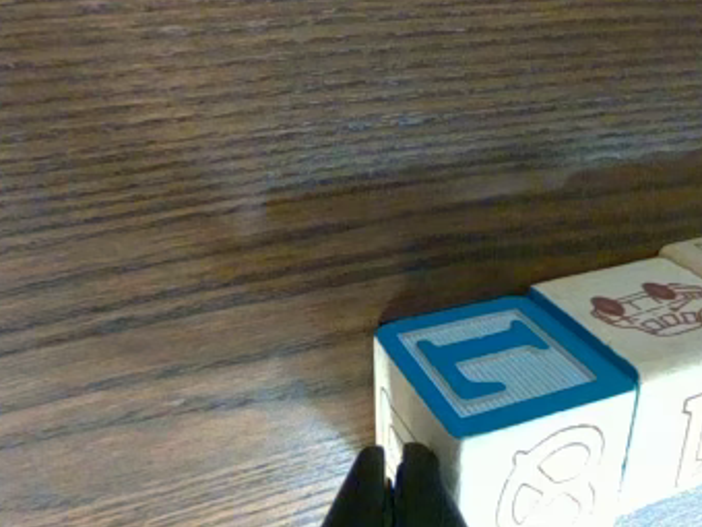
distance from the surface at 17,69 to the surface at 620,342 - 3.5 inches.
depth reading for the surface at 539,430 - 3.5 inches.
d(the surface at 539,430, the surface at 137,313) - 2.3 inches.
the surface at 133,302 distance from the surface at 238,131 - 1.1 inches.
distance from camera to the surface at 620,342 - 4.0 inches.
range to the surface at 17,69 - 3.2 inches.
